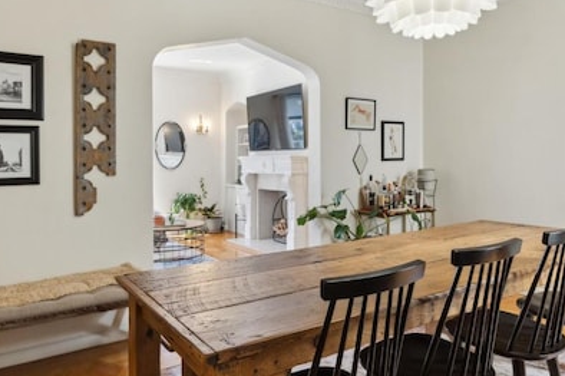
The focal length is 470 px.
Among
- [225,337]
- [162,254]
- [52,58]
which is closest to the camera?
[225,337]

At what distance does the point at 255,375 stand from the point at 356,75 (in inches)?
147

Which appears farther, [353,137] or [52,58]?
[353,137]

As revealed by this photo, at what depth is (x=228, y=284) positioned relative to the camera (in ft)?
5.89

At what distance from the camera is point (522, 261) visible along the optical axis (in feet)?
6.98

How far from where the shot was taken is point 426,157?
511 cm

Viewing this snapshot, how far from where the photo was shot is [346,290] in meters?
1.17

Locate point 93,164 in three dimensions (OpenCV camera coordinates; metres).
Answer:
(-1.26, -0.16, 3.17)

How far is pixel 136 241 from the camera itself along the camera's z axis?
11.1ft

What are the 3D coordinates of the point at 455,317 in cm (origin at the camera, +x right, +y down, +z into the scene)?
(81, 61, 216)

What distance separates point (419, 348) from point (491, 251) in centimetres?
65

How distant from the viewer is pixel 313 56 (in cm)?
424

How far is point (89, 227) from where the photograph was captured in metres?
3.20

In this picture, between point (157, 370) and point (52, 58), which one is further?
point (52, 58)

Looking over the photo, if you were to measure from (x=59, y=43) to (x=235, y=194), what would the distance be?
5.38 meters

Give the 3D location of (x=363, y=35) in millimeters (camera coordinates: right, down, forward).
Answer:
(790, -1481, 4565)

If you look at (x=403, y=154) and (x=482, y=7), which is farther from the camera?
(x=403, y=154)

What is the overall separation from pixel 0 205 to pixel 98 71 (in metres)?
1.05

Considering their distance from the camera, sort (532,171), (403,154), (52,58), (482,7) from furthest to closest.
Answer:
1. (403,154)
2. (532,171)
3. (52,58)
4. (482,7)

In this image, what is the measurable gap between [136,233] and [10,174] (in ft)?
2.90

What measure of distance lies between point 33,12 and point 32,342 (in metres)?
2.07

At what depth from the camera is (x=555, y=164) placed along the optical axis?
3.96 m

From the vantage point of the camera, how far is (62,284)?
9.44 feet
